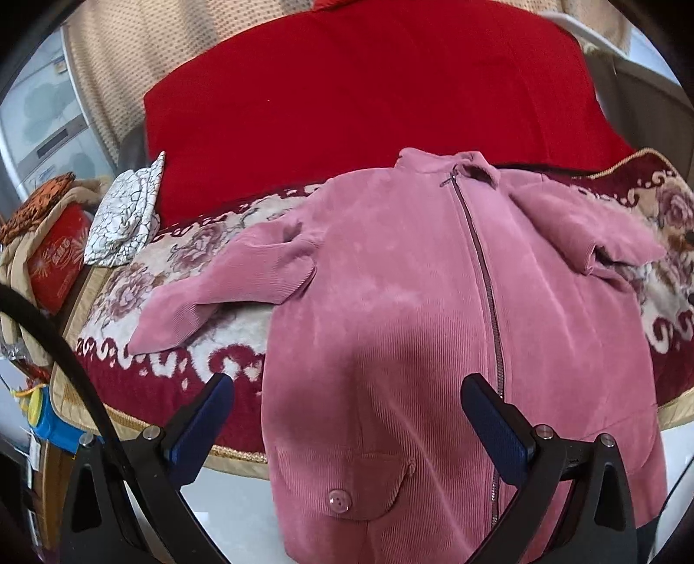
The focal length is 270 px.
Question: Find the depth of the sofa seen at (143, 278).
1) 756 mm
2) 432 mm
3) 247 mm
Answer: 2) 432 mm

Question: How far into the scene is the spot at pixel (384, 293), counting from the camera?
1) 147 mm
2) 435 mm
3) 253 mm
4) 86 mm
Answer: 3) 253 mm

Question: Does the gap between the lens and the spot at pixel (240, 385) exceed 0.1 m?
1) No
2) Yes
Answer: 2) Yes

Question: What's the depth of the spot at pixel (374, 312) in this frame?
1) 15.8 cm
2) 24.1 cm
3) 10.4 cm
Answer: 2) 24.1 cm

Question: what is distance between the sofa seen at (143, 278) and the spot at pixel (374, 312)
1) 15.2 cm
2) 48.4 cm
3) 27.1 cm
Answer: 2) 48.4 cm

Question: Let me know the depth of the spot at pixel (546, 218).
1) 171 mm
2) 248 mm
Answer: 2) 248 mm

